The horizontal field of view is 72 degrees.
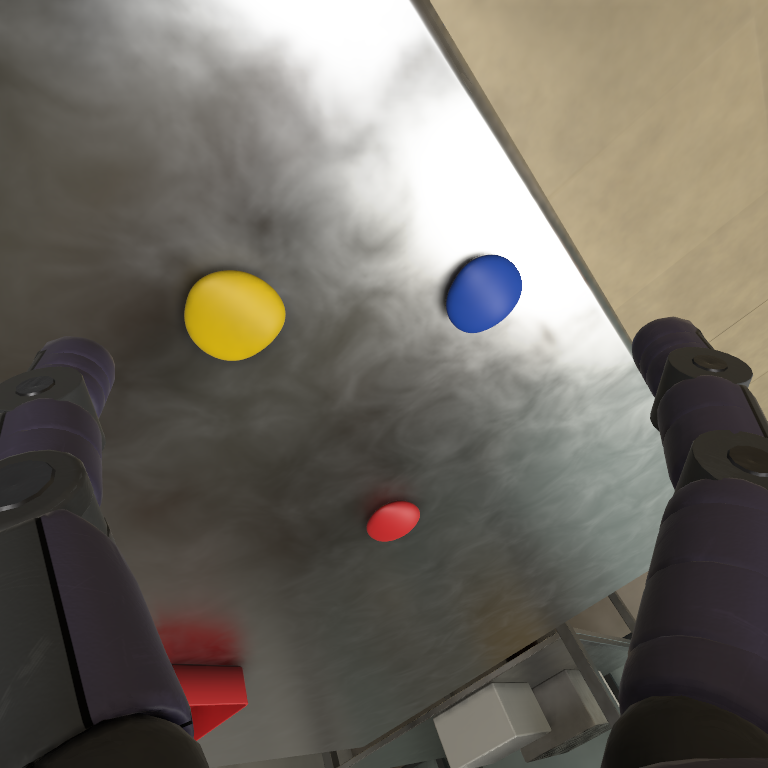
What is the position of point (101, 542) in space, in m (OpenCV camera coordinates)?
(-0.041, 0.023, 0.076)

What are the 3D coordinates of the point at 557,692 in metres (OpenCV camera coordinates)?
(0.795, 1.414, 2.434)

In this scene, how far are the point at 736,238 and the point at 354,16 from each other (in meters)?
1.98

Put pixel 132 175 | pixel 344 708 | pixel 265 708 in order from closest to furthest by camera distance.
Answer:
pixel 132 175 → pixel 265 708 → pixel 344 708

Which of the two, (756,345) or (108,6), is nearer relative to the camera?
(108,6)

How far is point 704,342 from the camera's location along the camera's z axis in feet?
0.41

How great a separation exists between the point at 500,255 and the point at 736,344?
7.841ft

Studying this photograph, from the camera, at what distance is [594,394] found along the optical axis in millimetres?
504

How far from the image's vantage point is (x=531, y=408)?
19.04 inches

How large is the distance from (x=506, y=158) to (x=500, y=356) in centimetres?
16.0

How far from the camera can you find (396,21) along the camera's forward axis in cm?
23.4

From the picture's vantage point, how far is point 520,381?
44.9cm

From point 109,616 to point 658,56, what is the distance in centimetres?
155.6

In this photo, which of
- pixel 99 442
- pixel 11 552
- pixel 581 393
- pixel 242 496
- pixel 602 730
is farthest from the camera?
pixel 602 730

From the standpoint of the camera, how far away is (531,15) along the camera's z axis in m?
1.07

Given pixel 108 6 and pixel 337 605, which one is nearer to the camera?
pixel 108 6

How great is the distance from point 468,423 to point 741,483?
1.269 ft

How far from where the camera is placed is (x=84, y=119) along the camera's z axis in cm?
22.0

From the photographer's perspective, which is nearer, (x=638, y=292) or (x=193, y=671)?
(x=193, y=671)

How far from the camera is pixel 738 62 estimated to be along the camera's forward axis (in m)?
1.31

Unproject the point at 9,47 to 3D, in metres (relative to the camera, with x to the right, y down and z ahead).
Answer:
(-0.139, -0.125, 0.197)

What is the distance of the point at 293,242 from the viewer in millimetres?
290

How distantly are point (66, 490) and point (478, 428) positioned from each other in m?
0.42
